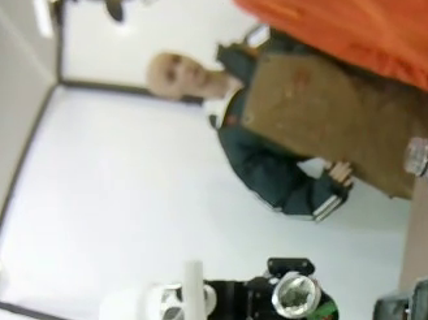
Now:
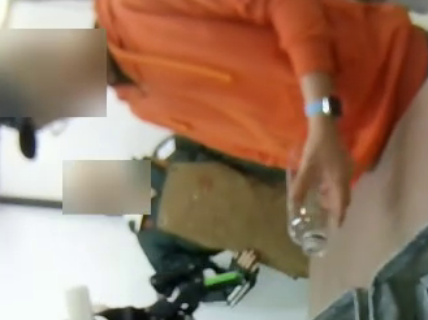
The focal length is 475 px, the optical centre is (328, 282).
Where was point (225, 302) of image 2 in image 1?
[310, 216]
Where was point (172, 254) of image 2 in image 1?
[255, 156]
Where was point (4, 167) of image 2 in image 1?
[74, 45]
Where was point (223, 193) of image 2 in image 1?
[321, 93]
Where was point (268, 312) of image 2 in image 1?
[357, 232]
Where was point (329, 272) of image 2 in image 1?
out of view
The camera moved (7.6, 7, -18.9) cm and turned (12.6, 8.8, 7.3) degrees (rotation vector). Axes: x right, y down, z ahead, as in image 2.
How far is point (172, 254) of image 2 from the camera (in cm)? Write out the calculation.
Same point in image 1: (255, 156)
Lens distortion: too large to triangulate
Estimated depth ≈ 157.9 cm
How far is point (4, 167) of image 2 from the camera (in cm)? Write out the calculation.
Same point in image 1: (74, 45)
Lens distortion: too large to triangulate
Estimated depth ≈ 170.8 cm
